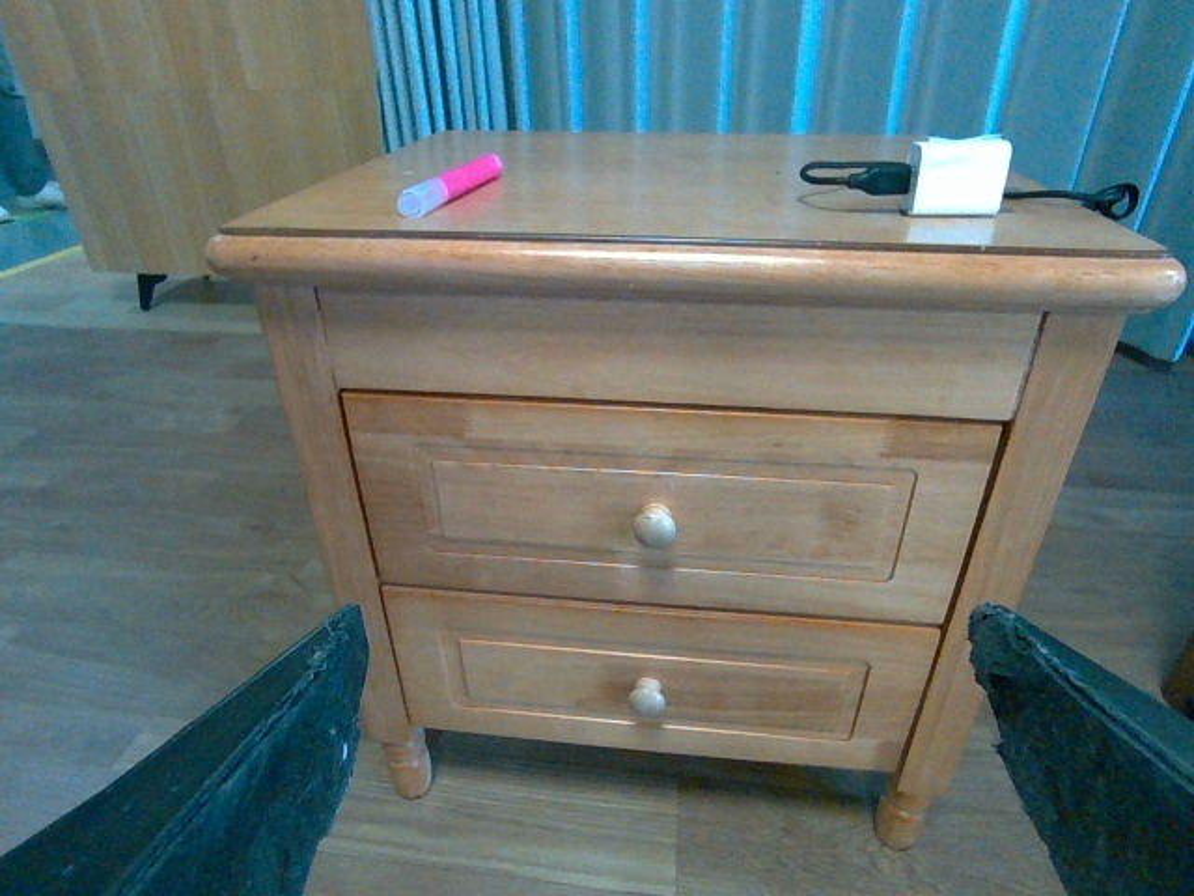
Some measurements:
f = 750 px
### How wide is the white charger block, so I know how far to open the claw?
About 5.1cm.

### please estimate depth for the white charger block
About 39.8cm.

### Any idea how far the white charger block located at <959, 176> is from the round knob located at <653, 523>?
About 25.3cm.

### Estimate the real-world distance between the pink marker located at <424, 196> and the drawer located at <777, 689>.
About 39.6cm.

